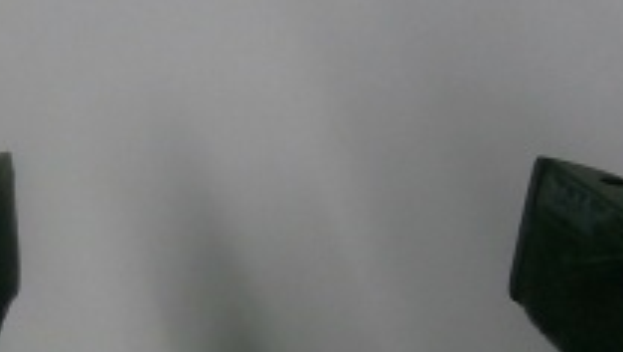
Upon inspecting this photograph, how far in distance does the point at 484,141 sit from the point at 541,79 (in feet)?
0.076

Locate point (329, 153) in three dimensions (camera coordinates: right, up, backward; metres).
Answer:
(0.004, 0.006, -0.167)

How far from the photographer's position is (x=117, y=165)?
6.39 inches

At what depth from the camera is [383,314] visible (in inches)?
6.13

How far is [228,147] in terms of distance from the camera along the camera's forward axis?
166mm

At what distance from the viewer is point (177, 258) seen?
15.6cm

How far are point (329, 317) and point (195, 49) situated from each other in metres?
0.079

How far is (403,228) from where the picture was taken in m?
0.162

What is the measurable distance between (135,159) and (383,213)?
0.064 m

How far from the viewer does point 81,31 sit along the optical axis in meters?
0.174

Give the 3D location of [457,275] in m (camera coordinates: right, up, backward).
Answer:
(0.033, -0.023, -0.160)

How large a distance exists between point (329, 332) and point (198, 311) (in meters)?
0.031

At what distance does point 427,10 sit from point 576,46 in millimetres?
39

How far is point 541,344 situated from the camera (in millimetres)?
156

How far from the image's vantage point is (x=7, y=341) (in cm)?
14.7

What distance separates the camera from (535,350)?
156 millimetres

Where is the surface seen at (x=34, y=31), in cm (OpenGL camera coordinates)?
(-7.8, 4.1, -17.3)

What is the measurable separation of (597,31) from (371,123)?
0.212 ft
